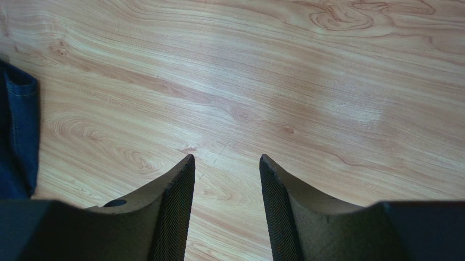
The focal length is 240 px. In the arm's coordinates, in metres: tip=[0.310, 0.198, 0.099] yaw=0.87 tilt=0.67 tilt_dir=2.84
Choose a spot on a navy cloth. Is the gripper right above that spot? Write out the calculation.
Navy cloth: pixel (20, 112)
Going straight down, the gripper lands at: (255, 124)
Error right in the picture ~ -0.314 m
Error up in the picture ~ -0.001 m
Picture right, in the arm's axes = (cos(yaw), sin(yaw)) = (cos(0.87), sin(0.87)) = (0.645, 0.764)
Picture up, in the arm's axes = (-sin(yaw), cos(yaw)) = (-0.764, 0.645)
Move = error right * picture right + error up * picture up = -0.314 * (0.645, 0.764) + (-0.001) * (-0.764, 0.645) = (-0.202, -0.241) m
Goal = tip + move = (0.310, 0.198) + (-0.202, -0.241) = (0.108, -0.043) m
Distance to move = sqrt((-0.202)**2 + (-0.241)**2) = 0.314 m
Lined up (within 0.02 m)? 0.314 >= 0.02, so no
